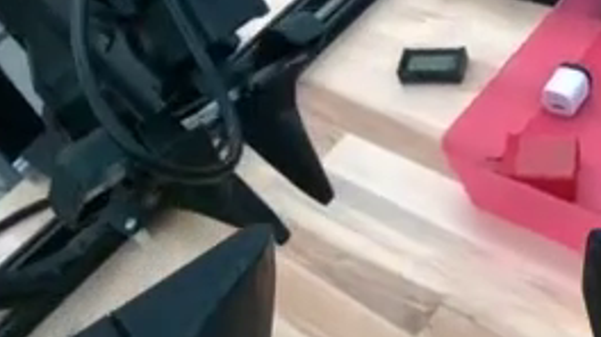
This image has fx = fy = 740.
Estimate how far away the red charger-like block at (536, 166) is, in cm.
58.6
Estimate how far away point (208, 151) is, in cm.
37.4
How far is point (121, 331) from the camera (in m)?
0.071
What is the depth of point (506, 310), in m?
0.523
